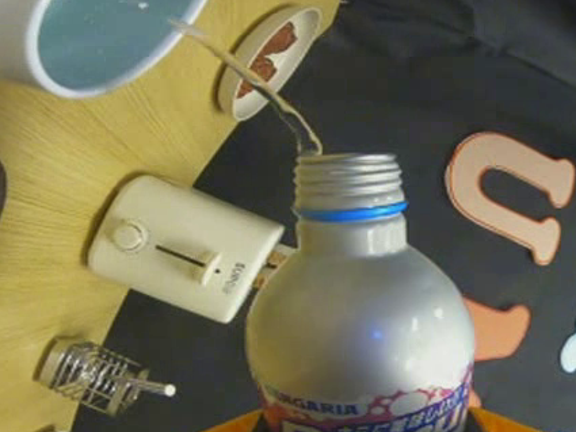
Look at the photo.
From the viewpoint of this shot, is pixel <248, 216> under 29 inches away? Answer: yes
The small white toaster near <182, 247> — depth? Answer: 16.4 inches
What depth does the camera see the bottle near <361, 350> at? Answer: 3.8 inches
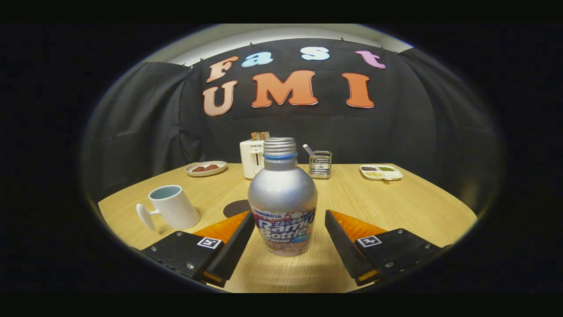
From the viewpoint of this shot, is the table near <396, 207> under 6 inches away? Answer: no
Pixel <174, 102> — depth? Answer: 27.6 inches
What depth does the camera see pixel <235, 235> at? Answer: 3.8 inches
